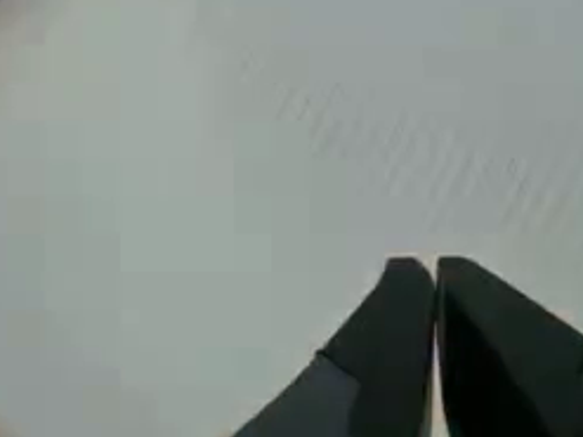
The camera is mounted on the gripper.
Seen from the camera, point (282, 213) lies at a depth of 0.242 metres.
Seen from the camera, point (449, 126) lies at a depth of 0.210 metres.
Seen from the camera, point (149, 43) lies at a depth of 0.258 metres.
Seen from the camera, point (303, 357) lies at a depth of 0.247 metres.
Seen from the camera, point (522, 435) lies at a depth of 0.066 metres.
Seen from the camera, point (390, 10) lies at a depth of 0.213 metres.
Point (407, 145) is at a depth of 0.217 metres.
